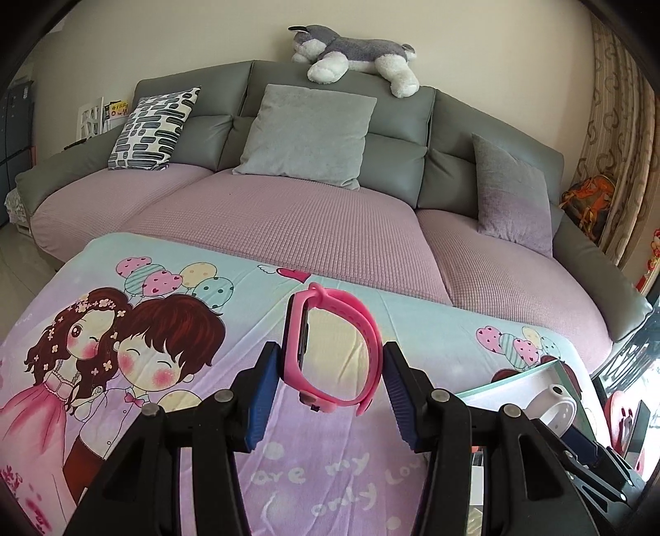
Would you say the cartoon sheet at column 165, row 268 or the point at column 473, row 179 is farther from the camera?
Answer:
The point at column 473, row 179 is the more distant one.
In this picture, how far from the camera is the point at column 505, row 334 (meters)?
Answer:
Approximately 0.352 meters.
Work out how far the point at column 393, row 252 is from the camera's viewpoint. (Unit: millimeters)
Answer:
Depth: 502 millimeters.
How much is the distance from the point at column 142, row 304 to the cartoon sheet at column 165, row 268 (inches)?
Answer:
Somewhere around 3.3 inches.
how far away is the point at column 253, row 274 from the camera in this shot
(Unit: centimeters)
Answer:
Its depth is about 36.7 centimeters.
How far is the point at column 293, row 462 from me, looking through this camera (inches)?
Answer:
It's about 7.4 inches away.
